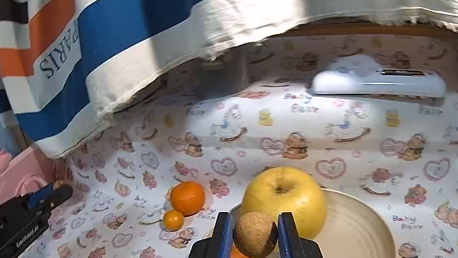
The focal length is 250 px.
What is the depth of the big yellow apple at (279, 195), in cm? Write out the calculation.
Actual size ≈ 7.9 cm
Edge pixels: (249, 184), (326, 212)
Size in the image = √((326 - 249)² + (212 - 184)²) = 82 px
Distance from the camera = focal length × actual size / size in the image = 250 × 7.9 / 82 = 24.1 cm
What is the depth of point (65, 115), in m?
0.323
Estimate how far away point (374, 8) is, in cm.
18.1
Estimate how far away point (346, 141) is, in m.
0.249
